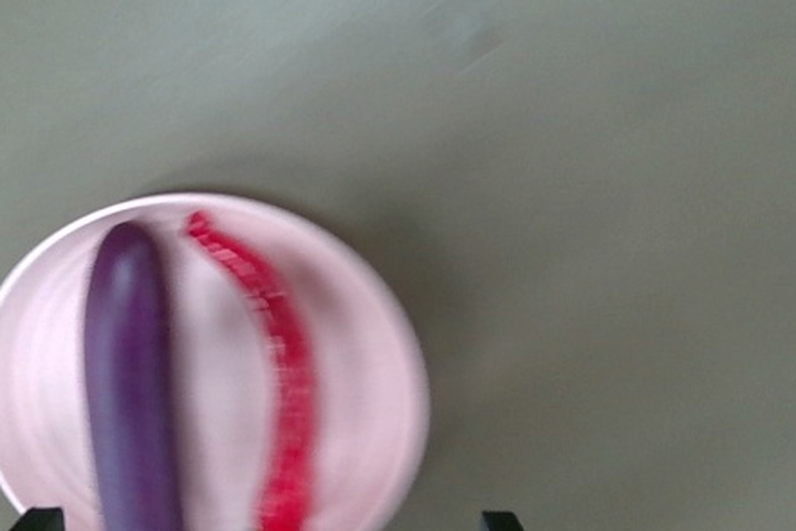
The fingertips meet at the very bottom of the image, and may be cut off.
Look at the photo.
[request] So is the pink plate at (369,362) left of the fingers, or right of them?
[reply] Right!
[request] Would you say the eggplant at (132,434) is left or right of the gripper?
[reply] Left for the eggplant at (132,434).
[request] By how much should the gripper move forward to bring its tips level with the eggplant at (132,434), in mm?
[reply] About 118 millimeters.
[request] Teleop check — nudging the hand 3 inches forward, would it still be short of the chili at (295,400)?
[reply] Yep
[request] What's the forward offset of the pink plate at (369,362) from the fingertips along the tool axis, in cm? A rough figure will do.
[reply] 15 centimeters along the approach axis.
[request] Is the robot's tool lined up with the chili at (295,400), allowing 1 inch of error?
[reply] Yep
